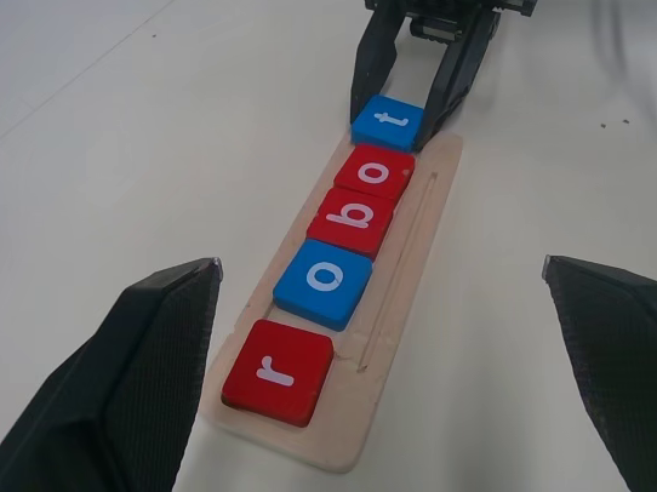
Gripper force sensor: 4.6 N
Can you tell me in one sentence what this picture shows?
Red and blue letter tiles sit in a row along a light wooden board on a white surface, with a black robotic gripper around the tile at the far end and two dark gripper fingers at the near edges.
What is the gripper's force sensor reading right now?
The gripper force sensor reads 4.6 N.
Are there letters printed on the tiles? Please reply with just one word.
Yes
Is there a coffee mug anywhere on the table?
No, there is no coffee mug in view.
Distance from camera to pixel (x=32, y=124) minus distance to the wooden tray at (x=411, y=284): what is it? Round it.
Compared with the wooden tray at (x=411, y=284), pixel (x=32, y=124) is farther from the lens by 4 inches.
How far does the camera sit from pixel (x=386, y=250)? Round it.
The camera sees pixel (x=386, y=250) at a depth of 8 inches.
